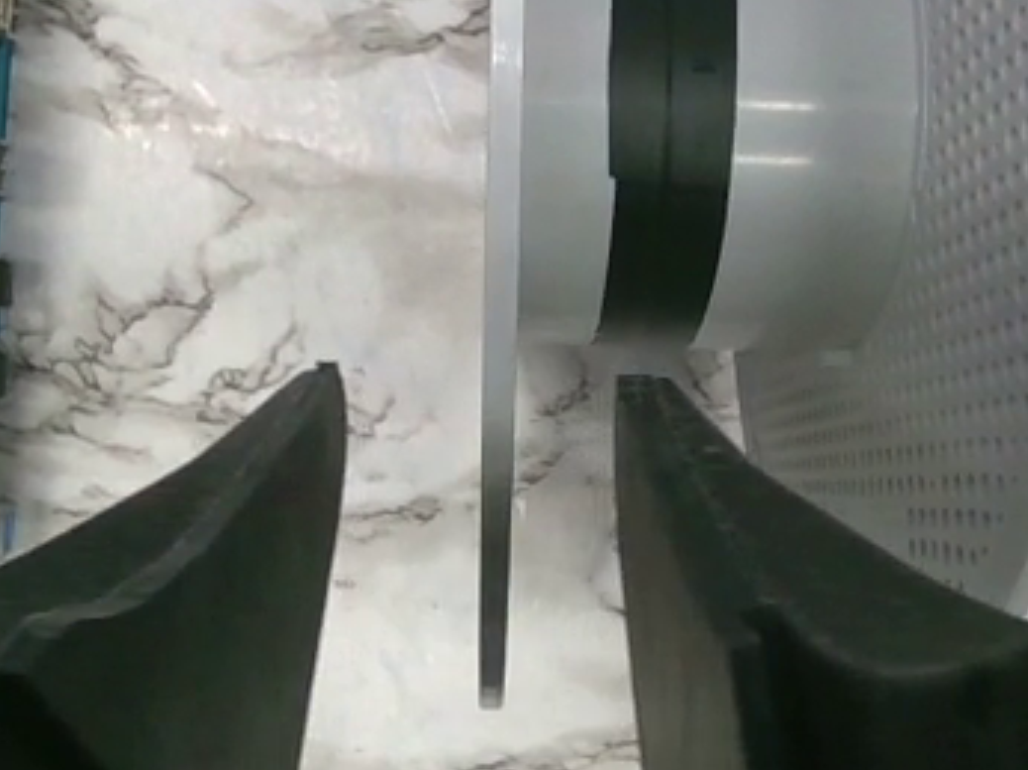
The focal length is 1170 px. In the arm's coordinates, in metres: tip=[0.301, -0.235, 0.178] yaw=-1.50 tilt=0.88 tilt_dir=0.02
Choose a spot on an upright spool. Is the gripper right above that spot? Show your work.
Upright spool: pixel (744, 129)
Where the gripper would land: (476, 334)
Offset right in the picture ≈ 0.039 m
Offset up in the picture ≈ 0.038 m
Picture right, in the arm's axes = (cos(yaw), sin(yaw)) = (cos(-1.50), sin(-1.50)) = (0.071, -0.997)
Picture up, in the arm's axes = (-sin(yaw), cos(yaw)) = (0.997, 0.071)
Move = offset right · picture right + offset up · picture up = 0.039 · (0.071, -0.997) + 0.038 · (0.997, 0.071) = (0.041, -0.036) m
Target = tip + move = (0.301, -0.235) + (0.041, -0.036) = (0.342, -0.271) m
Length of the move = √(0.041² + (-0.036)²) = 0.055 m
Lined up (within 0.02 m)? 0.055 ≥ 0.02, so no
